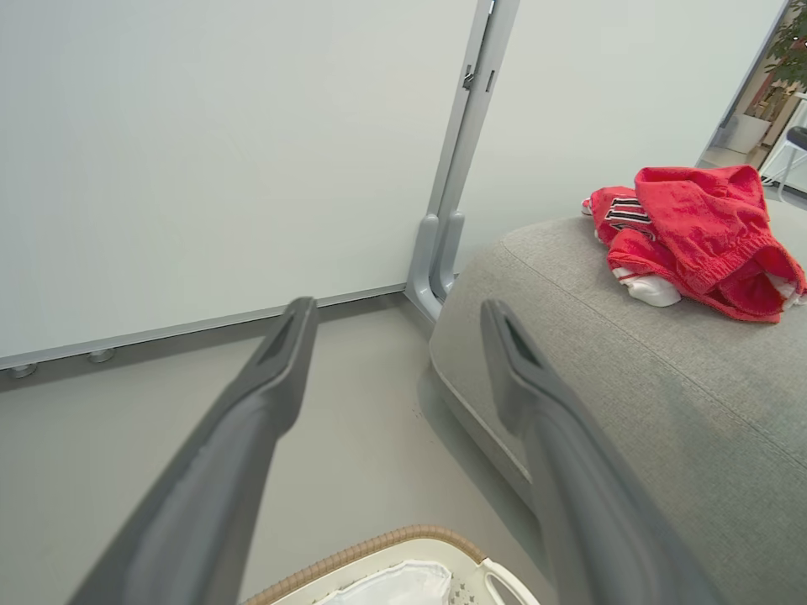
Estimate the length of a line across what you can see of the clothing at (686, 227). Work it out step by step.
True size ≈ 18.9 cm
Edges: (655, 167), (734, 318)
Size in the image = sqrt((734 - 655)^2 + (318 - 167)^2) = 170 px
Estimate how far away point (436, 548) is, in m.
0.416
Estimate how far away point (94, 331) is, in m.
0.622
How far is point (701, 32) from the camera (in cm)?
89.3
